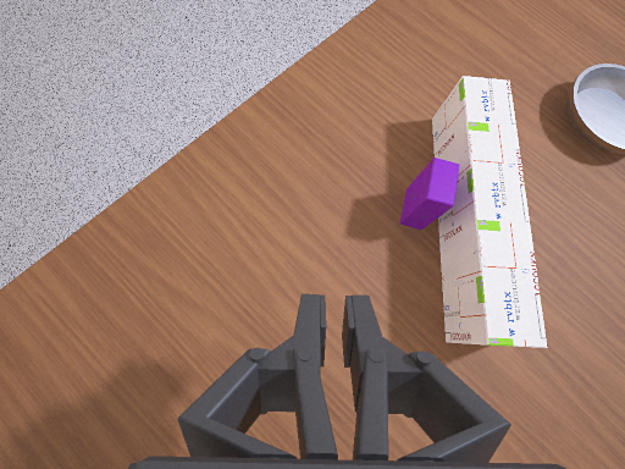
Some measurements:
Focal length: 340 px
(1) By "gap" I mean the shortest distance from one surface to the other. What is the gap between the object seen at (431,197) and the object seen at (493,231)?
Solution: About 0.008 m.
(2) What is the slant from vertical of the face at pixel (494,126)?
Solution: About 90°.
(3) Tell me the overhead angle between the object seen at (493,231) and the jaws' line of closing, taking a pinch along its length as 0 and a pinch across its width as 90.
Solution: About 89°.
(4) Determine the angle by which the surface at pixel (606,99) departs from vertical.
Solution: About 90°.
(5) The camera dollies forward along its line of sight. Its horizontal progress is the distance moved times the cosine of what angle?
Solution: About 73°.
